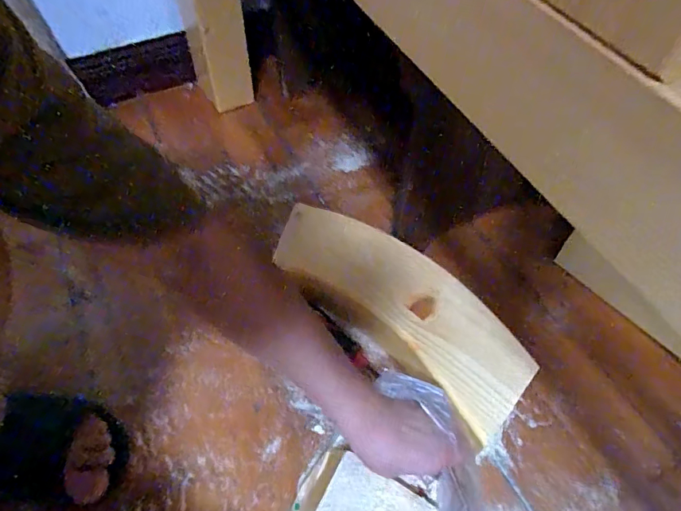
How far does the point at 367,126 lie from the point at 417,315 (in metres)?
0.374

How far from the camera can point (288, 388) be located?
0.524m

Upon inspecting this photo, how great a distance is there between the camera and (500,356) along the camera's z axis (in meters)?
0.472

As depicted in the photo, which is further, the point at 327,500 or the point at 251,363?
the point at 251,363

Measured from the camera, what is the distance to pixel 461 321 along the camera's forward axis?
0.493 metres

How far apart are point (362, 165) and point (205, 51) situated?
32.2 centimetres

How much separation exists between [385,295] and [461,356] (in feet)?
0.351

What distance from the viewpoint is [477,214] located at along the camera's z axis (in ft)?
2.135

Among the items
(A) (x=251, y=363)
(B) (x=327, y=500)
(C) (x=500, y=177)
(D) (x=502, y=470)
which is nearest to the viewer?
(B) (x=327, y=500)

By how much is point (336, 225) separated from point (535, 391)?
304mm

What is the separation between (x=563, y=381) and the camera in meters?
0.535

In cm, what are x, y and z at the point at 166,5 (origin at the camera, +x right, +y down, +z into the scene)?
(-26.7, -38.4, 70.3)

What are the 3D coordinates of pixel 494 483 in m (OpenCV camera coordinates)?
(0.158, 0.234, 0.469)

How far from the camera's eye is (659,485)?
480 millimetres

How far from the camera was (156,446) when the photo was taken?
48.4 cm

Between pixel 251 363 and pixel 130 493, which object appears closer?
pixel 130 493

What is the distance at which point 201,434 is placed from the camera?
48.8cm

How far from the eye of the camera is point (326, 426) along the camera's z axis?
1.653 ft

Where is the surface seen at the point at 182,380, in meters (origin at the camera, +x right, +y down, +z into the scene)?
(-0.184, 0.145, 0.531)

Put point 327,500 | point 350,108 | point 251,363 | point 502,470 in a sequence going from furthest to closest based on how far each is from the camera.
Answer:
point 350,108 → point 251,363 → point 502,470 → point 327,500

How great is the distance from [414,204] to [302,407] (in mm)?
339

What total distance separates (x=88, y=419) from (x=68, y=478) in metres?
0.056

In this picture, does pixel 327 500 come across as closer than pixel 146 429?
Yes
